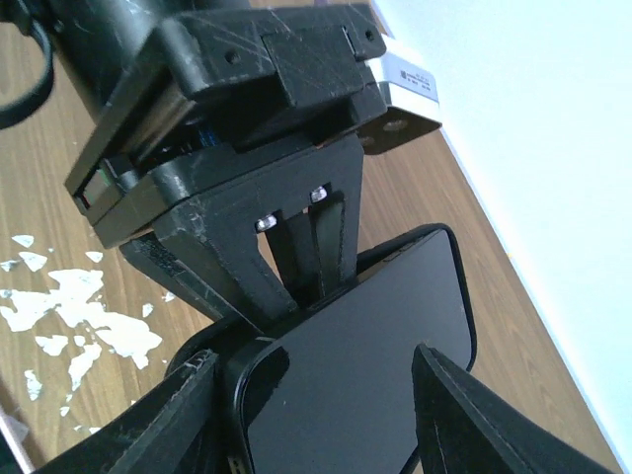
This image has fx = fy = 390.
| camera distance difference the spot at (494, 325) vs the spot at (211, 380) | 367mm |
| 3D dist the spot at (566, 431) to the spot at (531, 345) | 96mm |
| distance from camera to the spot at (213, 63) | 67mm |
| the spot at (566, 431) distance from lens | 428mm |
| the spot at (287, 380) depth | 90mm |
| the spot at (276, 334) ↔ the spot at (287, 380) distance | 11mm |
| Distance (the spot at (211, 380), the spot at (494, 325)) | 437mm |
